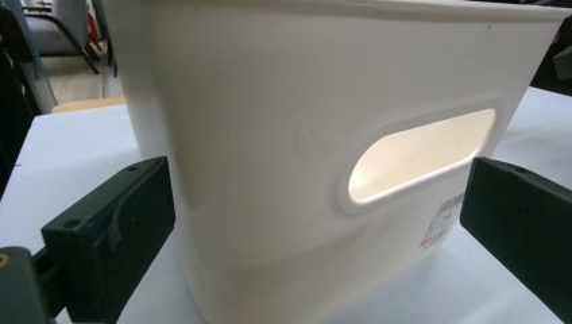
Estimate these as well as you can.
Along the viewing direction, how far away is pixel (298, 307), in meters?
0.129
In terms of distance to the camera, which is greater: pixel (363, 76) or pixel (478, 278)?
pixel (478, 278)
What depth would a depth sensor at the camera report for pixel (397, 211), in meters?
0.129
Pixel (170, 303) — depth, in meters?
0.172
